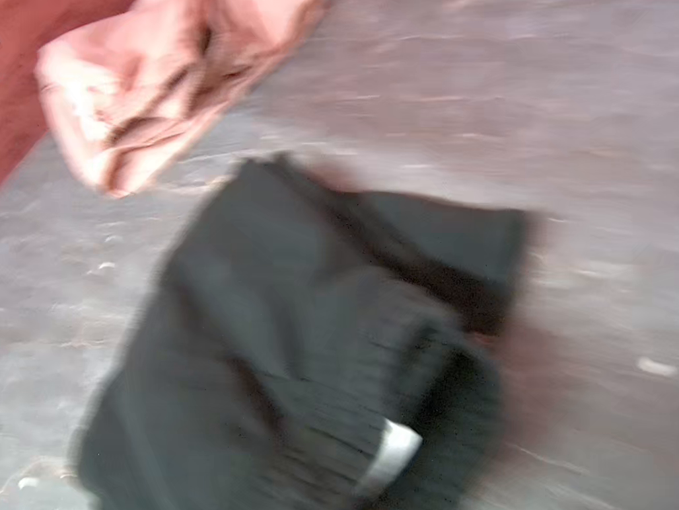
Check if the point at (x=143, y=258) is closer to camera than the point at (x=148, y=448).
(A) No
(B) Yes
A
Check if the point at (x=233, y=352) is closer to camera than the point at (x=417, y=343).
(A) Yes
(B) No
B
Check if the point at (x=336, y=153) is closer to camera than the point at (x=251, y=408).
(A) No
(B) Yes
A
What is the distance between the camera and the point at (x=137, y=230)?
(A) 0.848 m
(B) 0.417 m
B
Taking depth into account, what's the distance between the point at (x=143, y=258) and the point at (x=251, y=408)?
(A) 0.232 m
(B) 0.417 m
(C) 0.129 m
A
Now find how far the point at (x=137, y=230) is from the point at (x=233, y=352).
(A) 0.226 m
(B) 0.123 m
A
